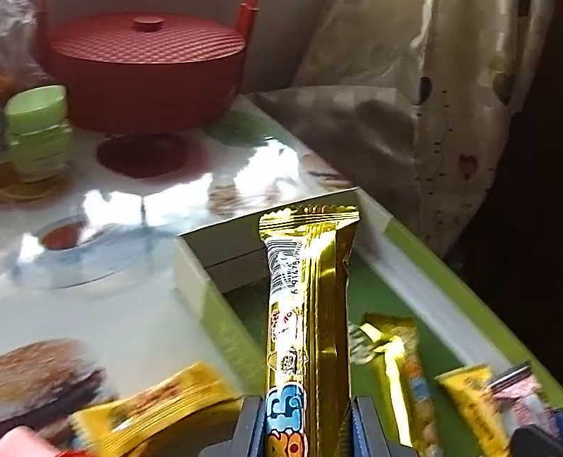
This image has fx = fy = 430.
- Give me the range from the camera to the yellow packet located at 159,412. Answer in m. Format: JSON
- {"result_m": 0.175}
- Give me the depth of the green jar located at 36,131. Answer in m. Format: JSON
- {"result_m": 0.287}
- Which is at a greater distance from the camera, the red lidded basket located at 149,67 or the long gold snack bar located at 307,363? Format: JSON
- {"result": "red lidded basket"}
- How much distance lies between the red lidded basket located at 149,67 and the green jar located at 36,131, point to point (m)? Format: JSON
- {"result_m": 0.114}
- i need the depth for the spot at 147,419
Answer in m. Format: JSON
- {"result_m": 0.172}
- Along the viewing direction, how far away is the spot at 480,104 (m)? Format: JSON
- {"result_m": 0.609}
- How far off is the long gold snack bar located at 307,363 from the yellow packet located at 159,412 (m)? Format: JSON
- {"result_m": 0.101}
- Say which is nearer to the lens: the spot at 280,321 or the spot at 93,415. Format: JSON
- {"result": "spot at 280,321"}
